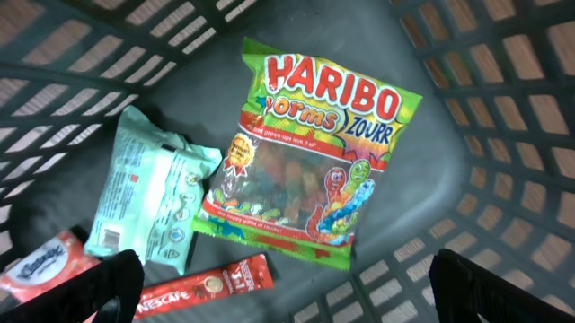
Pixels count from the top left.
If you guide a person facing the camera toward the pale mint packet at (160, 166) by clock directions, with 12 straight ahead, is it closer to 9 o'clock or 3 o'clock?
3 o'clock
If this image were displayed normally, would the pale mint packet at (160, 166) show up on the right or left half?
left
